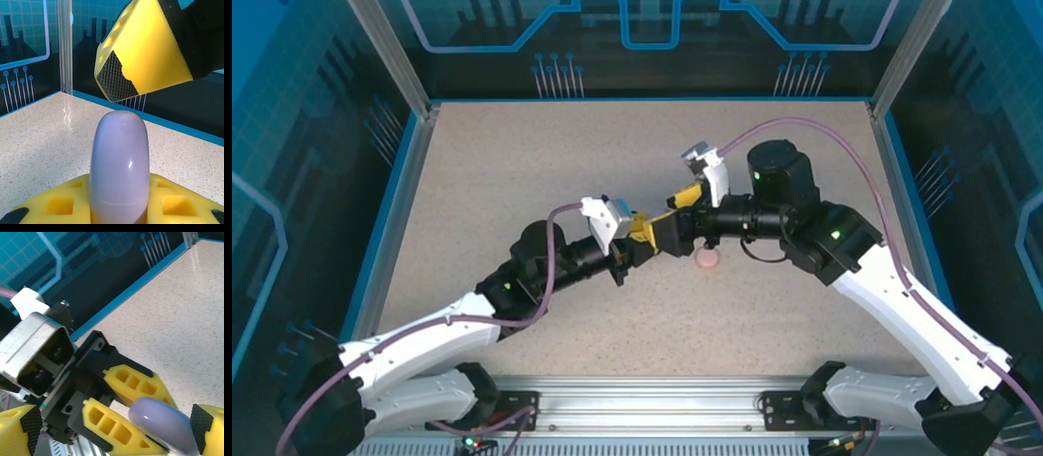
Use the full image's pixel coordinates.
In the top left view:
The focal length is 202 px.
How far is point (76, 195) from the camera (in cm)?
6.8
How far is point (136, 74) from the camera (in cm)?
9.6
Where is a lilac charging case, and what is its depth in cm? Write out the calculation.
Pixel: (119, 170)
Endpoints: (89, 173), (149, 174)
Span in the image = sqrt((149 - 89)**2 + (174 - 173)**2) = 60 px
Physical span ~ 1.9 cm
Distance from the camera = focal length * physical span / span in the image = 202 * 1.9 / 60 = 6.4 cm
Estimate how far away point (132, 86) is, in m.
0.095
